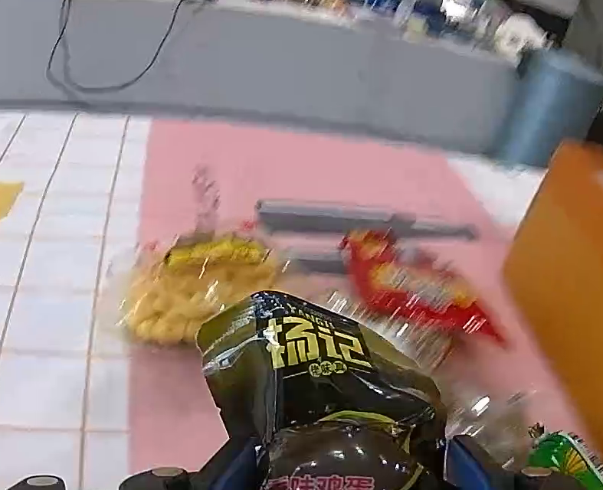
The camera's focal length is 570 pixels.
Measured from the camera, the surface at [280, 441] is 0.126 m away.
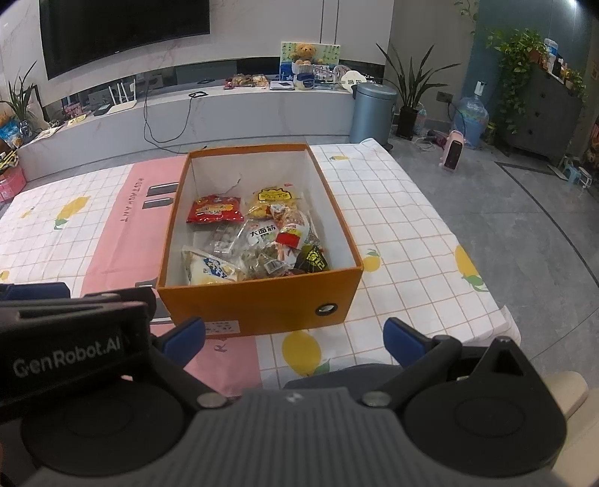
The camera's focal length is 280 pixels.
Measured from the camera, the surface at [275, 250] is 0.395 m away.
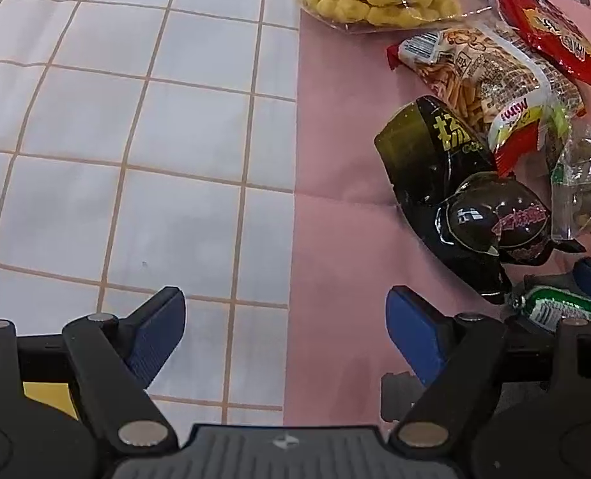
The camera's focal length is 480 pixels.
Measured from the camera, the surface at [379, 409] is 0.174 m away.
